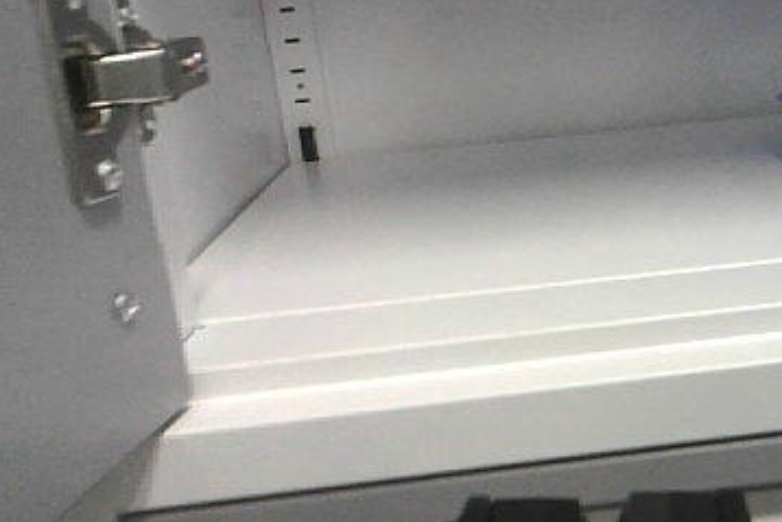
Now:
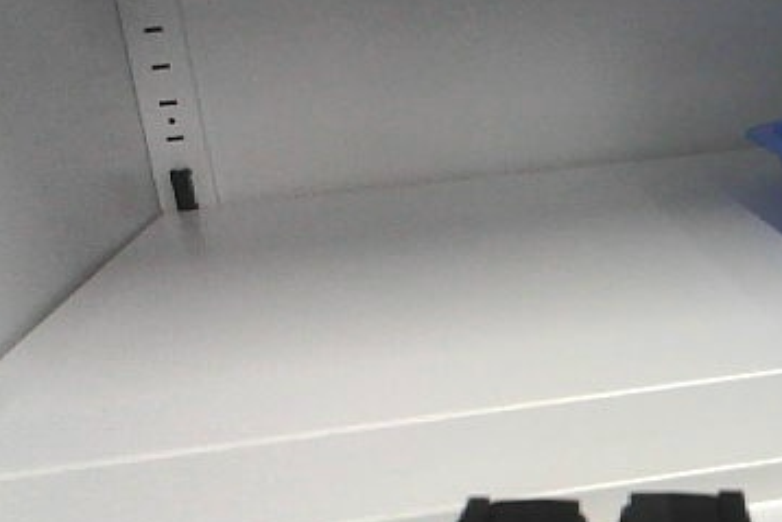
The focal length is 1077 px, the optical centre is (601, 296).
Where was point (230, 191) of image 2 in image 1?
[345, 145]
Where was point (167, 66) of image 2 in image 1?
[297, 40]
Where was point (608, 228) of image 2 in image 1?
[662, 171]
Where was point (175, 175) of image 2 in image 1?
[303, 132]
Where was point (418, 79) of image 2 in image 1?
[503, 52]
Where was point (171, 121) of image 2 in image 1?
[300, 86]
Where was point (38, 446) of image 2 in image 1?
[248, 303]
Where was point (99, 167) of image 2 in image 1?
[249, 120]
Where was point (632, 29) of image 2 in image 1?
[685, 10]
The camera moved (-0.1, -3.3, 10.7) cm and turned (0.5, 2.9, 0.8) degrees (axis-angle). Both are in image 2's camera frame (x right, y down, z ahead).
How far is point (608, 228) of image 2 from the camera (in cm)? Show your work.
Match in image 1: (662, 171)
Lens distortion: small
Corrected for the turn = (662, 171) rotated by (-0.5, -2.9, -0.8) degrees = (606, 180)
Shift in y = 180 - 228 = -48 px
Pixels from centre = 180 - 296 = -116 px
Depth = (focal length · move down - pixels from centre · move ahead) / shift = (1077 · (-3.3) - (-116) · 10.7) / (-48) = (-3554.1 - (-1241.2)) / (-48) = -2312.9 / (-48) = 48.2 cm
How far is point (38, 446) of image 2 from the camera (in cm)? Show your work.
Match in image 1: (248, 303)
Lens distortion: small
Corrected for the turn = (248, 303) rotated by (-0.5, -2.9, -0.8) degrees = (187, 318)
Shift in x = 187 - 38 = 149 px
Pixels from centre = 187 - 601 = -414 px
Depth = (focal length · move right - pixels from centre · move ahead) / shift = (1077 · (-0.1) - (-414) · 10.7) / 149 = (-107.7 - (-4429.8)) / 149 = 4322.1 / 149 = 29.0 cm
